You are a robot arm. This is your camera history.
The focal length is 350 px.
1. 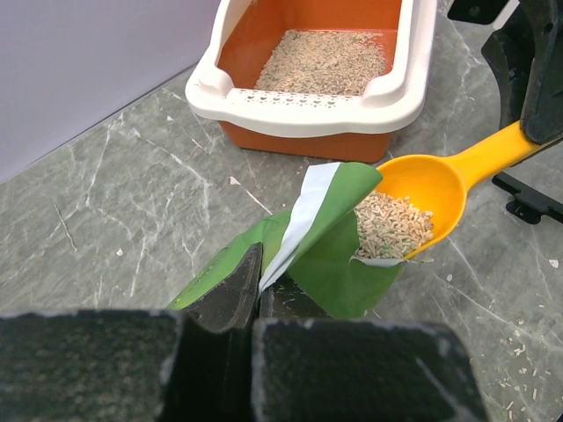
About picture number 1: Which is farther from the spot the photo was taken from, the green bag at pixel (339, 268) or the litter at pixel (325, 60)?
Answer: the litter
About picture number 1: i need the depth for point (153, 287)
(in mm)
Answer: about 412 millimeters
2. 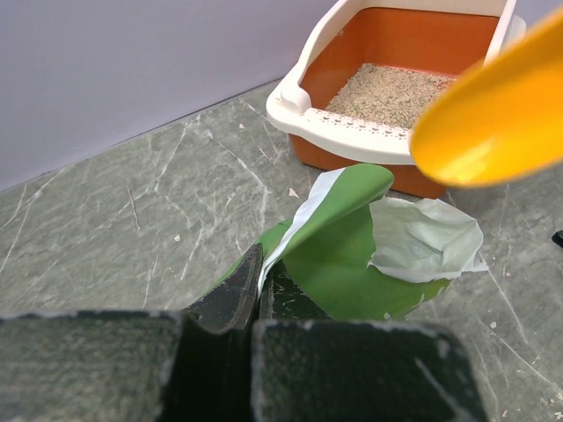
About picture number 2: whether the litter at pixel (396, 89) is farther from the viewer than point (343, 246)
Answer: yes
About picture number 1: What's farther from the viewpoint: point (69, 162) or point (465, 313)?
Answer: point (69, 162)
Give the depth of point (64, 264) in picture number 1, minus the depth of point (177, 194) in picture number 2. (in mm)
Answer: -89 millimeters
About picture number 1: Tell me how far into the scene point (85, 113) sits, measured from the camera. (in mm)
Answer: about 609 millimeters
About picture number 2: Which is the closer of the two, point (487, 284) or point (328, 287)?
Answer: point (328, 287)
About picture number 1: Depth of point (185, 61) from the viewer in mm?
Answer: about 681 millimeters
